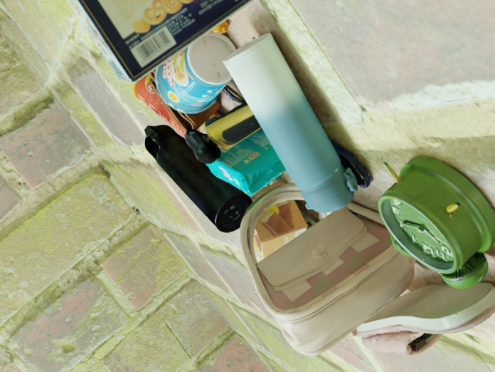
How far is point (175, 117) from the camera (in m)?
1.060
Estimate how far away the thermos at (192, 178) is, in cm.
104.7
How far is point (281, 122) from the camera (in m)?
0.725
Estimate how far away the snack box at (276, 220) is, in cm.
104.3
